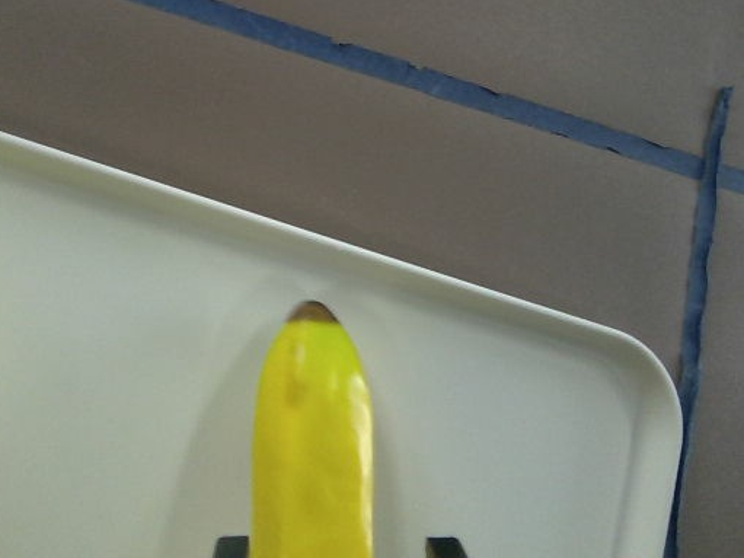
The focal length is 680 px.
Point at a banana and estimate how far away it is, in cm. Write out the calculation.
Location: (313, 418)
Edge pixels: (255, 429), (371, 429)
Span in pixels = 371 - 255 = 116 px
True span ≈ 3.4 cm
Distance = focal length * true span / span in pixels = 680 * 3.4 / 116 = 19.9 cm
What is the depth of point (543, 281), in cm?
25.5
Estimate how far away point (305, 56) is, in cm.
24.4
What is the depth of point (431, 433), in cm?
23.5
